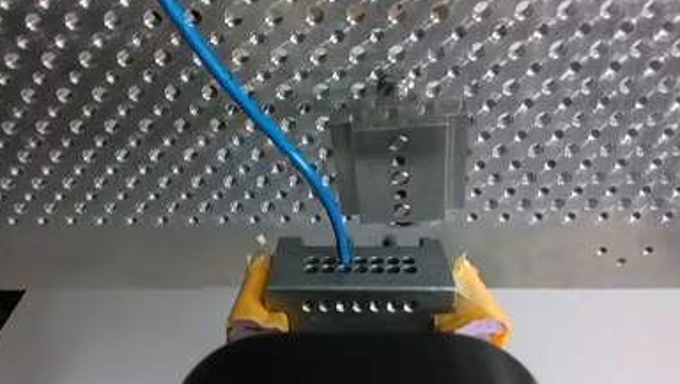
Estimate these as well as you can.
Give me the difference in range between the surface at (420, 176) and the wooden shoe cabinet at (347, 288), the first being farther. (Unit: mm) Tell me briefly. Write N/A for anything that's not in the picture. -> N/A
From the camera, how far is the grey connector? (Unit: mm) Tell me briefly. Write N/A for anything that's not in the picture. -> It's about 130 millimetres away.
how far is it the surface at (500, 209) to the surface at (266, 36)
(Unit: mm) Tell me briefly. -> The distance is about 176 millimetres.
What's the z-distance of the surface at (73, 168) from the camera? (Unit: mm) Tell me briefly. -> Somewhere near 330 millimetres.
